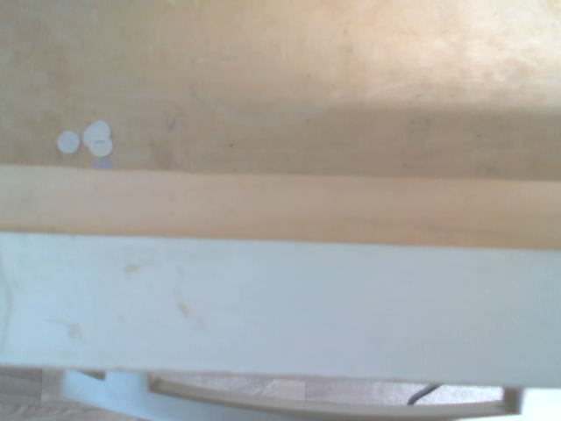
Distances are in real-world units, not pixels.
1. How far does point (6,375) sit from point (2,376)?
0.3 inches.
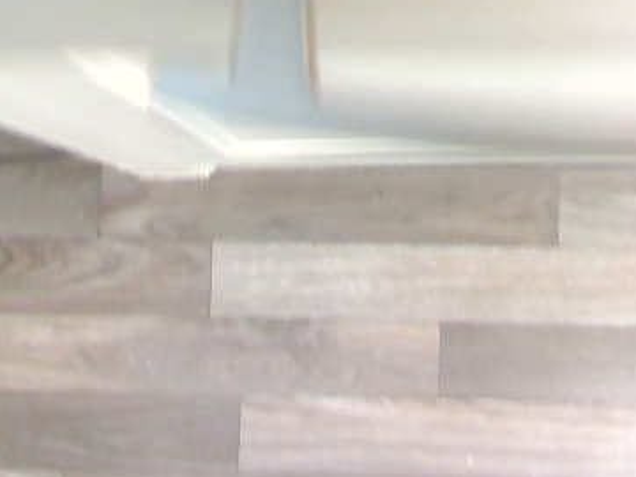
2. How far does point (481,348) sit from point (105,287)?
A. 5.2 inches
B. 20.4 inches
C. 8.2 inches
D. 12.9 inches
D
